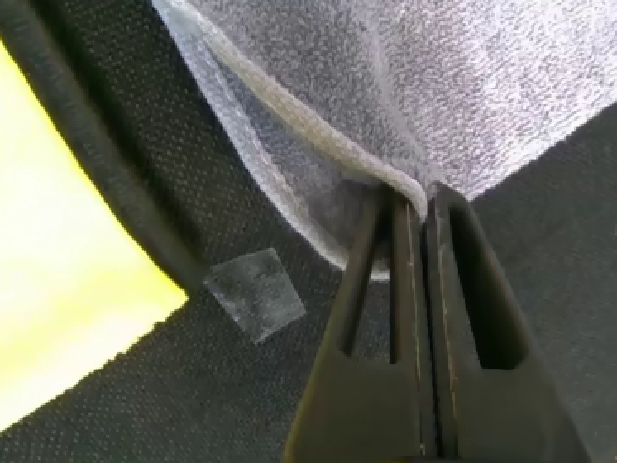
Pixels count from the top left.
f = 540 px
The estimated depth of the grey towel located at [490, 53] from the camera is 0.15 metres.
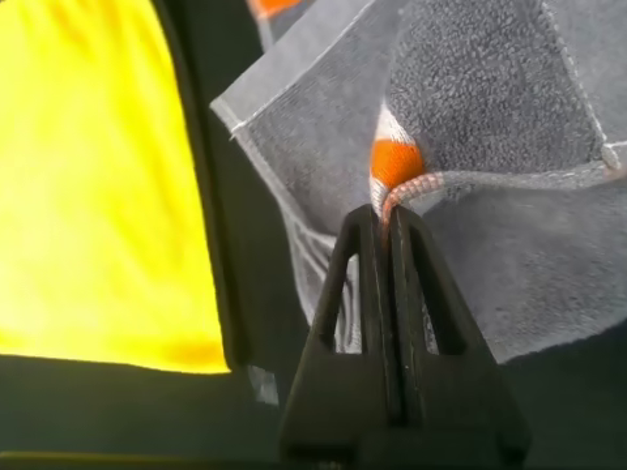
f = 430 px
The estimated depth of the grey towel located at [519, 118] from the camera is 0.16 metres.
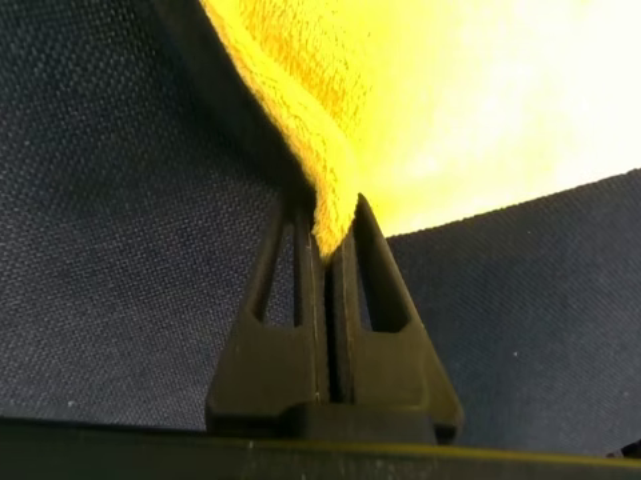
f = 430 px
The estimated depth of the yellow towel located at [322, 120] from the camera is 0.11 metres.
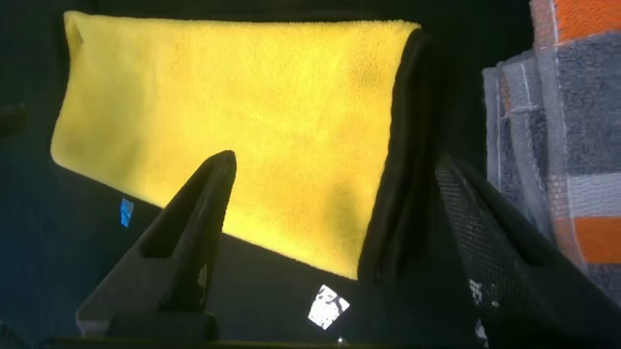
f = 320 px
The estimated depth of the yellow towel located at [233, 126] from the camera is 0.21 metres.
